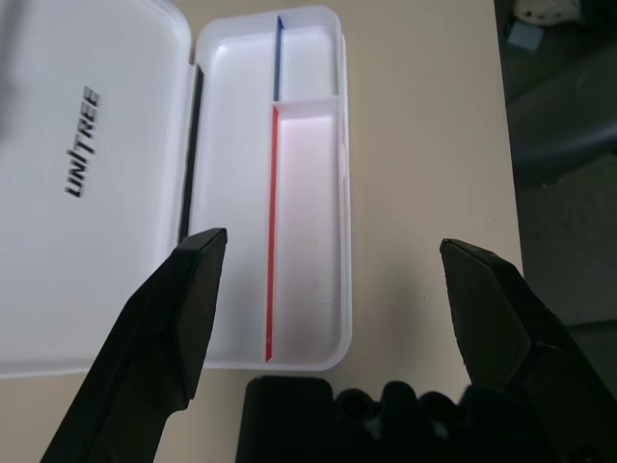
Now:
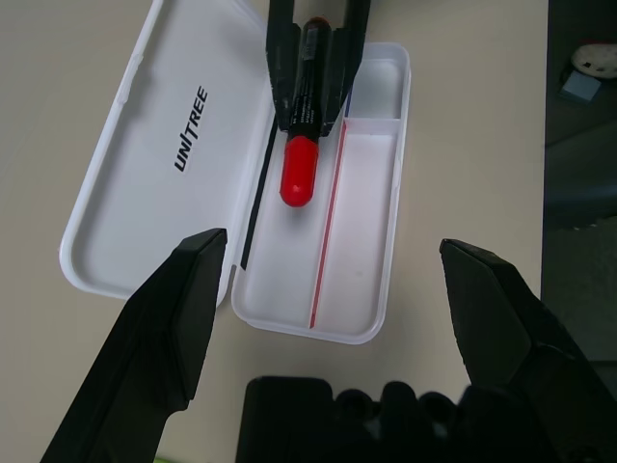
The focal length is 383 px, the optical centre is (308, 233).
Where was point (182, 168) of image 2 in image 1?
[78, 193]
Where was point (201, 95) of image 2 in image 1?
[89, 97]
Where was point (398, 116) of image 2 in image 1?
[336, 92]
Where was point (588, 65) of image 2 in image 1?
[529, 13]
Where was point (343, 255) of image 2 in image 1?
[294, 267]
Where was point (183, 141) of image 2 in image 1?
[74, 159]
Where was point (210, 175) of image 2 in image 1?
[118, 195]
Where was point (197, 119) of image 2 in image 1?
[89, 128]
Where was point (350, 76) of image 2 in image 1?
moved
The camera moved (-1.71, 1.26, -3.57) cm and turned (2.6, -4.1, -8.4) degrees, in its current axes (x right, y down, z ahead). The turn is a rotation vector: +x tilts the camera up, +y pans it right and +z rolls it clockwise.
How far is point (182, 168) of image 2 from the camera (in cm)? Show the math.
Match in image 1: (78, 193)
Lens distortion: small
Without the rotation = (78, 193) rotated by (-2.6, 4.1, 8.4) degrees = (121, 182)
Parallax in x = 121 - 182 = -61 px
Pixels from centre = 121 - 308 = -187 px
Depth = (focal length * move right - pixels from centre * move ahead) / parallax = (383 * (-1.71) - (-187) * (-3.57)) / (-61) = (-654.93 - 667.59) / (-61) = -1322.52 / (-61) = 21.7 cm
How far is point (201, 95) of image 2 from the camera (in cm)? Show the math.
Match in image 1: (89, 97)
Lens distortion: small
Without the rotation = (89, 97) rotated by (-2.6, 4.1, 8.4) degrees = (147, 94)
Parallax in x = 147 - 201 = -54 px
Pixels from centre = 147 - 308 = -161 px
Depth = (focal length * move right - pixels from centre * move ahead) / parallax = (383 * (-1.71) - (-161) * (-3.57)) / (-54) = (-654.93 - 574.77) / (-54) = -1229.7 / (-54) = 22.8 cm
